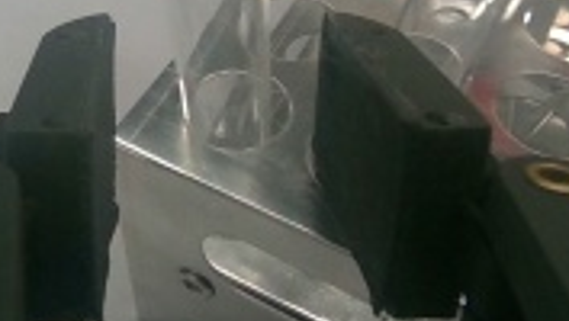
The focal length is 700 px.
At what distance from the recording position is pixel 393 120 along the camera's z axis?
0.079 meters

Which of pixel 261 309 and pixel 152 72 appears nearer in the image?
pixel 261 309

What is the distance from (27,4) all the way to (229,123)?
15.3 centimetres

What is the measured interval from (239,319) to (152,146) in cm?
4.6

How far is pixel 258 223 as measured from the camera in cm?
11.5

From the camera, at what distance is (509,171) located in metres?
0.078

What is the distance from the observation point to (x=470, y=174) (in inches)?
3.11

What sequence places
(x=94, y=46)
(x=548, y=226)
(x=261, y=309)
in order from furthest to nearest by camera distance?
(x=261, y=309) → (x=94, y=46) → (x=548, y=226)

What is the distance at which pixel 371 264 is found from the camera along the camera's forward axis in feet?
0.286

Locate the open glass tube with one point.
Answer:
(216, 17)

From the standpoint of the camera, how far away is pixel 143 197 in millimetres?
126

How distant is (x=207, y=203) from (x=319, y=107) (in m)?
0.026

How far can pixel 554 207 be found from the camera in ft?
0.240

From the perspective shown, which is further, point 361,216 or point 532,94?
point 532,94

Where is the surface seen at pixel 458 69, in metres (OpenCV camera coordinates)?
(0.030, -0.017, 0.130)

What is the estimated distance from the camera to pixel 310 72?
128mm

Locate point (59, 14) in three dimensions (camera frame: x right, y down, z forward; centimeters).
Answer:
(-7.9, -5.1, 23.4)
